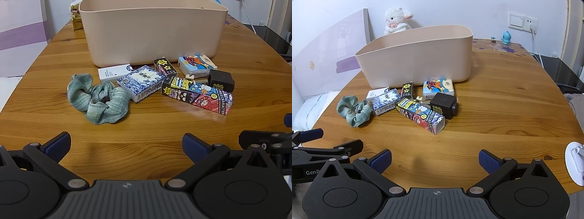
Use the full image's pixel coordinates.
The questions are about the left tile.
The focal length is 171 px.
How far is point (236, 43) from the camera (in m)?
0.418
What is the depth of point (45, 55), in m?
0.401
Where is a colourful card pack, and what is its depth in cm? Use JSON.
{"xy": [196, 64], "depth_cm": 29.2}
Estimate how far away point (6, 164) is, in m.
0.063
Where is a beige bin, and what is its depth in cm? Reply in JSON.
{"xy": [153, 26], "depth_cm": 26.4}
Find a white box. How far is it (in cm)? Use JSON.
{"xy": [115, 73], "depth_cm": 29.5}
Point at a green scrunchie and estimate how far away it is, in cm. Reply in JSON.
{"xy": [97, 101], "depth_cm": 24.1}
